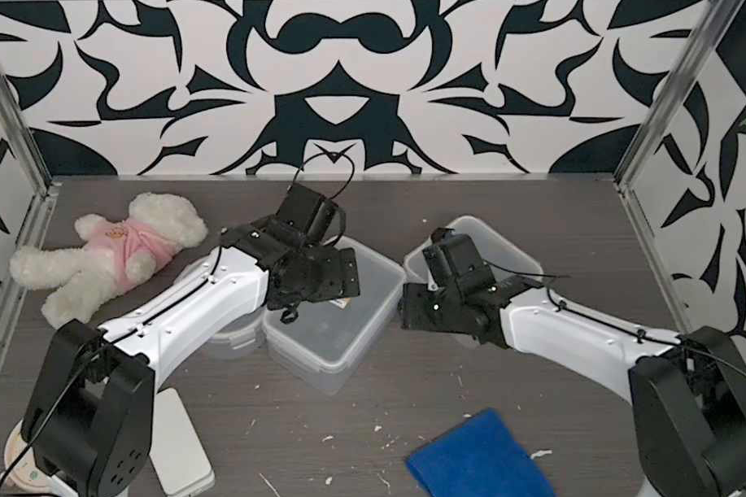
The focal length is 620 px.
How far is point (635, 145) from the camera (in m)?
1.20
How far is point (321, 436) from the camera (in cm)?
90.0
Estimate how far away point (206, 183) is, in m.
1.24
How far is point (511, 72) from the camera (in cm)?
110.3
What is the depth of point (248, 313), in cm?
63.4
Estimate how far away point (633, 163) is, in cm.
122.2
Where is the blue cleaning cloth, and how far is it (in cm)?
(485, 480), 85.1 cm
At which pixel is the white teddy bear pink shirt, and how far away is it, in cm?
(104, 256), 100.0 cm
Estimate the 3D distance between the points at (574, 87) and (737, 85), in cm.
24.7
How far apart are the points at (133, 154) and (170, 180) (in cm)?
8.9
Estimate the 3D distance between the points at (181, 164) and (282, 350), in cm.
51.8
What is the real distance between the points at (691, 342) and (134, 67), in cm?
92.4
